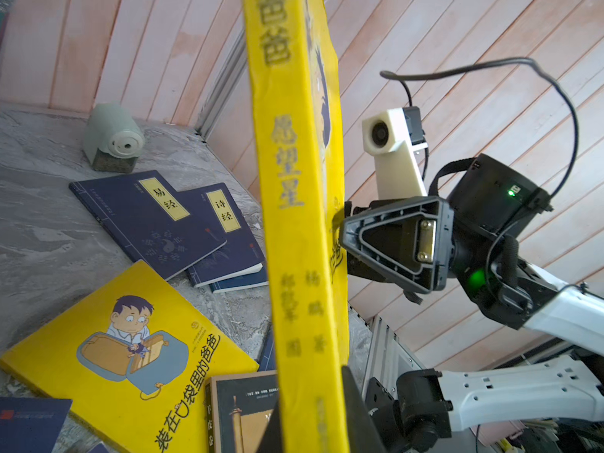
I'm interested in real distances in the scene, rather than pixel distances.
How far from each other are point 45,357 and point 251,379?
202mm

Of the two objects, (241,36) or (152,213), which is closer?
(152,213)

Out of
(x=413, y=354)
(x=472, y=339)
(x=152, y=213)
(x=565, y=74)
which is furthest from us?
(x=413, y=354)

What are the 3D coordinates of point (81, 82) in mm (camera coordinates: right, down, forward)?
(-382, -236, 481)

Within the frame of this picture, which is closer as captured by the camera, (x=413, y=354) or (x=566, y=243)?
(x=566, y=243)

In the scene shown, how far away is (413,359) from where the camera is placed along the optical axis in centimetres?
67.7

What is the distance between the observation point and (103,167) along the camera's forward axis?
1.397 feet

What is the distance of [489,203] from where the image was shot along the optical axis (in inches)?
8.85

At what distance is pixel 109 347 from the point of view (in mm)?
278

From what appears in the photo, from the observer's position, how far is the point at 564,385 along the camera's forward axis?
0.323 m

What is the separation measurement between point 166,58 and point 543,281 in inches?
28.92

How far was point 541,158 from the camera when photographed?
51.2 cm

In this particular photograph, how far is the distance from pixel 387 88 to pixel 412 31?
113 millimetres

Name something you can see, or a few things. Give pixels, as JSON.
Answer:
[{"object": "raised yellow book", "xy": [299, 236]}]

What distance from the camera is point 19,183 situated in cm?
34.5

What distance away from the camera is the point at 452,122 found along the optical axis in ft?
1.830

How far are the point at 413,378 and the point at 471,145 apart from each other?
47.5cm

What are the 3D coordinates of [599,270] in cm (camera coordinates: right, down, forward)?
(65.1, 8.8, 51.3)
